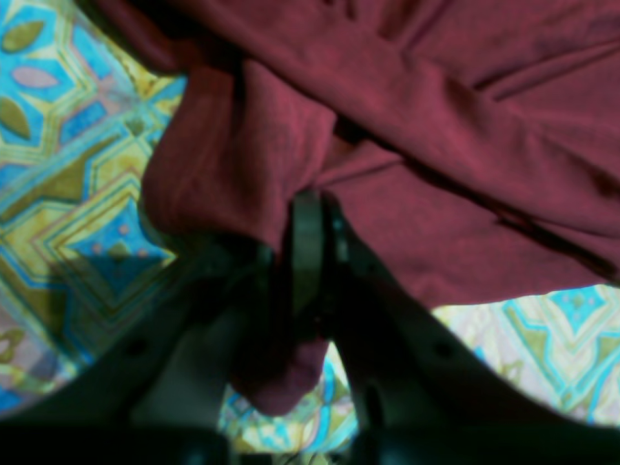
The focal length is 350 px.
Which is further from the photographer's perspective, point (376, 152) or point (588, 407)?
point (588, 407)

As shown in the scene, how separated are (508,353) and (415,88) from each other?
6.16 inches

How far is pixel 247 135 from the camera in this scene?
122mm

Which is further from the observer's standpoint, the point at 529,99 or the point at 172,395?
the point at 529,99

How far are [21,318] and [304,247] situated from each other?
13.0 centimetres

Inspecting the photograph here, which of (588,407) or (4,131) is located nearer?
(4,131)

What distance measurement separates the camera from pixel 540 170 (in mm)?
165

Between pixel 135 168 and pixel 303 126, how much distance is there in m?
0.076

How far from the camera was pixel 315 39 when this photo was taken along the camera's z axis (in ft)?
0.451

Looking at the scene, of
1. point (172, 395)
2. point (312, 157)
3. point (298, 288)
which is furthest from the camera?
point (312, 157)

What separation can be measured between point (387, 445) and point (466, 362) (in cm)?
2.9

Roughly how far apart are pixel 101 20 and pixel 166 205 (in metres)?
0.090

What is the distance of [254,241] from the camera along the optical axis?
98 millimetres

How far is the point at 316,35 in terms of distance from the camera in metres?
0.138

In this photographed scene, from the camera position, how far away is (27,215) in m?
0.141

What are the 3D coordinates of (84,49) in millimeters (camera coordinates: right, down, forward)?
(-96, -78, 145)

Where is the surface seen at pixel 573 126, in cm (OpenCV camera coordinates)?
(13.1, -5.3, 17.7)

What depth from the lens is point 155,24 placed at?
0.145 meters

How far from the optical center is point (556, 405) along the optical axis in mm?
208

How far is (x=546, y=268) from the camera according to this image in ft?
0.587

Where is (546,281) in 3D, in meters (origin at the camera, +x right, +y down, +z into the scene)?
(0.119, 0.025, 0.179)

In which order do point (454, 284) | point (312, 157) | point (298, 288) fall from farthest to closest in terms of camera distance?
point (454, 284)
point (312, 157)
point (298, 288)
